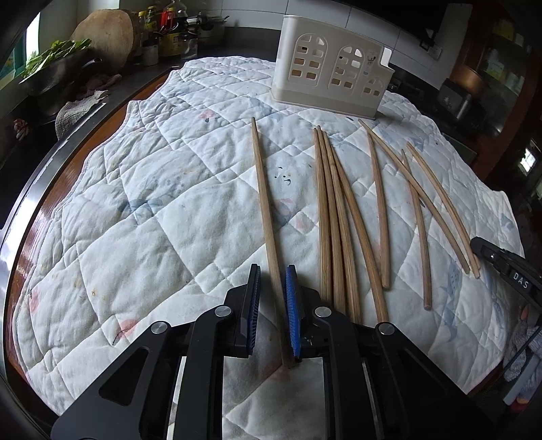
| viewer distance to the point at column 229, row 99 | 28.2 cm |
| d(the point at column 160, row 277, the point at column 376, row 210) | 18.5 cm |
| the point at column 273, row 193 depth from viewpoint | 17.2 cm |
| the point at column 104, row 155 distance from lens | 17.5 cm |
| camera-to-point at column 160, row 277 distance | 11.6 cm |
| the point at column 376, row 210 distance to camera | 17.9 cm |
| line length the point at column 229, row 99 to the point at column 98, row 189 | 23.1 cm |
| the point at column 98, row 189 camera distance | 14.8 cm |
